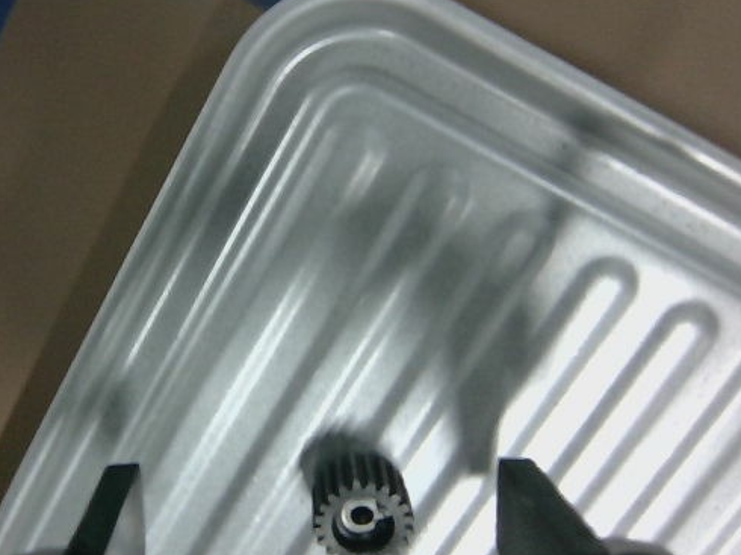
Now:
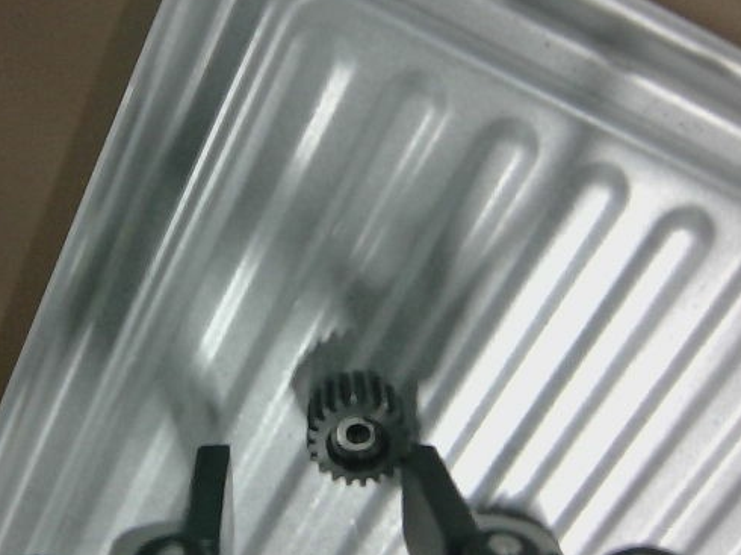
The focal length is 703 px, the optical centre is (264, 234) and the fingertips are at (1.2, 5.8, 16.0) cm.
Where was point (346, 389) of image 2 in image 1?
[348, 472]
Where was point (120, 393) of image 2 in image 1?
[139, 449]
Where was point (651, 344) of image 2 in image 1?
[656, 429]
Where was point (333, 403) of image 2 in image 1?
[336, 487]
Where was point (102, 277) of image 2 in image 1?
[133, 336]
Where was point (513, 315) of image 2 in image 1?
[524, 394]
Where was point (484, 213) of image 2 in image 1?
[499, 299]
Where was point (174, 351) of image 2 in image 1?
[195, 412]
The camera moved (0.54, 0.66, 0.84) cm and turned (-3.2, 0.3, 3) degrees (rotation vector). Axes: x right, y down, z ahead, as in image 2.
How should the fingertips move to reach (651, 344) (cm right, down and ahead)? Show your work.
Match in image 1: (656, 429)
Lens distortion: small
With the camera's turn undone = (656, 429) rotated by (3.2, -0.3, -3) degrees = (655, 367)
Shift in y = 367 - 344 = 23 px
Pixels from centre = 367 - 234 = 133 px
Depth = (focal length * move down - pixels from centre * move ahead) / shift = (703 * 0.66 - 133 * 0.84) / 23 = (463.98 - 111.72) / 23 = 352.26 / 23 = 15.3 cm
Right of the camera = (x - centre x) * depth / focal length = (651 - 264) * 15.3 / 703 = 8.4 cm
Down from the camera = (y - centre y) * depth / focal length = (344 - 234) * 15.3 / 703 = 2.4 cm
From the fingertips = (right, down, depth) - fingertips = (8.4, 2.4, 15.3) - (1.2, 5.8, 16.0) = (7.2, -3.4, -0.7) cm
Between the fingers? no
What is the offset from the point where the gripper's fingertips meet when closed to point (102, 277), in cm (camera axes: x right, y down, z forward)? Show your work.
Match in image 1: (133, 336)
Lens distortion: small
With the camera's turn undone = (133, 336) rotated by (3.2, -0.3, -3) degrees = (135, 303)
Shift in x = 135 - 102 = 33 px
Pixels from centre = 135 - 264 = -129 px
Depth = (focal length * move right - pixels from centre * move ahead) / shift = (703 * 0.54 - (-129) * 0.84) / 33 = (379.62 - (-108.36)) / 33 = 487.98 / 33 = 14.8 cm
Right of the camera = (x - centre x) * depth / focal length = (102 - 264) * 14.8 / 703 = -3.4 cm
Down from the camera = (y - centre y) * depth / focal length = (277 - 234) * 14.8 / 703 = 0.9 cm
From the fingertips = (right, down, depth) - fingertips = (-3.4, 0.9, 14.8) - (1.2, 5.8, 16.0) = (-4.6, -4.9, -1.2) cm
Between the fingers? no
